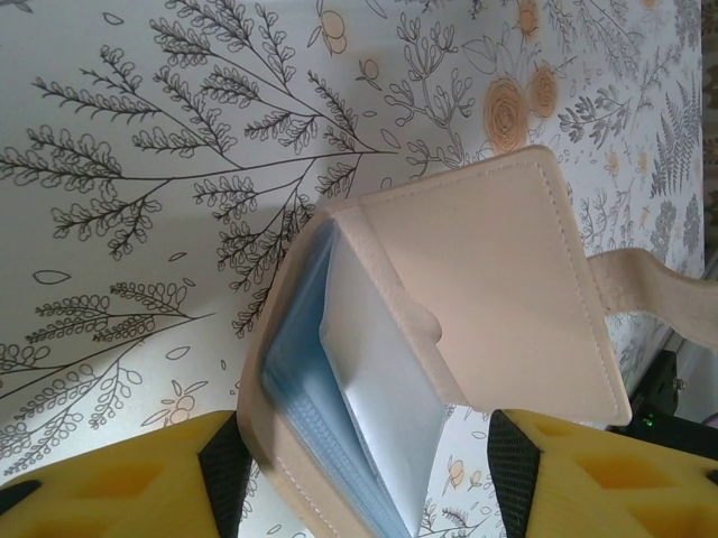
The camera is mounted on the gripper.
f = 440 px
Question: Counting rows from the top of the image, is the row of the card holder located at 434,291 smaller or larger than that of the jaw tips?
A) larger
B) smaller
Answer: B

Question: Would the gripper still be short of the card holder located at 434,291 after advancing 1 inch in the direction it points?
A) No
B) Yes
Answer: B

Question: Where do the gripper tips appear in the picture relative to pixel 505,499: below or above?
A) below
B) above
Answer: B

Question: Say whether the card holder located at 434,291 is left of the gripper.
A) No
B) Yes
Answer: A

